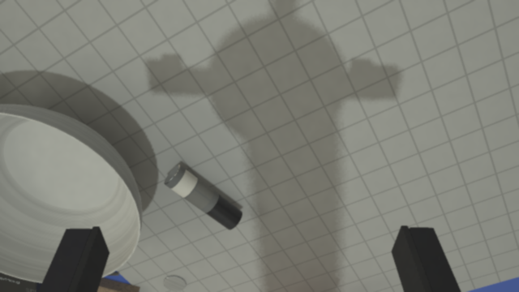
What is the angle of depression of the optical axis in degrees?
Around 57°

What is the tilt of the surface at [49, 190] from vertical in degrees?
Around 90°

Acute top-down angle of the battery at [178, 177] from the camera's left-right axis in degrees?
Around 44°

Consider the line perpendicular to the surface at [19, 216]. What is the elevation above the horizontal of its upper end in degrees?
Around 44°

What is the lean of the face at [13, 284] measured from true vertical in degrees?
Around 90°

